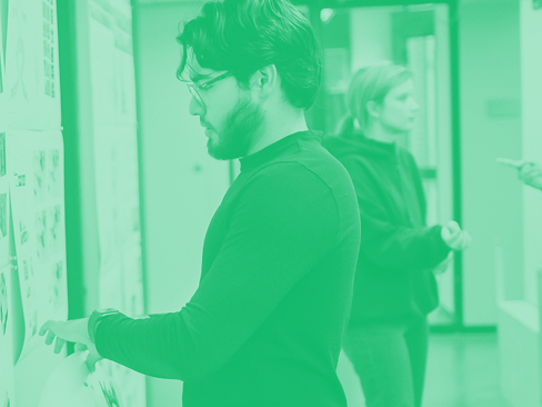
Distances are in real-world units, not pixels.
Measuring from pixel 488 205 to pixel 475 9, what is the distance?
1.26 m

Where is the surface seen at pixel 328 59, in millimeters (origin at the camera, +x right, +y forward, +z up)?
(343, 6049, 901)

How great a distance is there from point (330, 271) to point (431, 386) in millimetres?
4089

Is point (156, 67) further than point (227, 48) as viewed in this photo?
Yes

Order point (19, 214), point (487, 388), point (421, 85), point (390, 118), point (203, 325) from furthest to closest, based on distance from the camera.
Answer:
point (421, 85) > point (487, 388) > point (390, 118) > point (19, 214) > point (203, 325)

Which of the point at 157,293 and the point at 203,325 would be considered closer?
the point at 203,325

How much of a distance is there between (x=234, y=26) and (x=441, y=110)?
5242mm

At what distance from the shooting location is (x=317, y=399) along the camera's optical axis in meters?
1.30

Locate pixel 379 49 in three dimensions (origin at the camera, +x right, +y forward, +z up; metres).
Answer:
(0.66, 6.12, 0.97)

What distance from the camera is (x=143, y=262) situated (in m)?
3.52

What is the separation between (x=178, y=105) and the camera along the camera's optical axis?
447 cm

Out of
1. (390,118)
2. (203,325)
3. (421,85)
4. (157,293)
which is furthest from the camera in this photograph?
(421,85)

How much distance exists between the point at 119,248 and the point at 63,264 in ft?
2.06

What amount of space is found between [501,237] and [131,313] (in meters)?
3.88

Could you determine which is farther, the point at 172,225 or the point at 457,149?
the point at 457,149

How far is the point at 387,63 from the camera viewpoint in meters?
3.09

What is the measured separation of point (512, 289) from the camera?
21.5ft

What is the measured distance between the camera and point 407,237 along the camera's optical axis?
2595 millimetres

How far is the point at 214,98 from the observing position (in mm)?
1311

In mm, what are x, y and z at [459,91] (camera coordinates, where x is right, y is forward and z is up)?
(1179, 6348, 717)

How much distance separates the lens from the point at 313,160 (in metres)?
1.26

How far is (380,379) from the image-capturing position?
258 centimetres

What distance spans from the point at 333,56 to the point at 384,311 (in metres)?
3.63
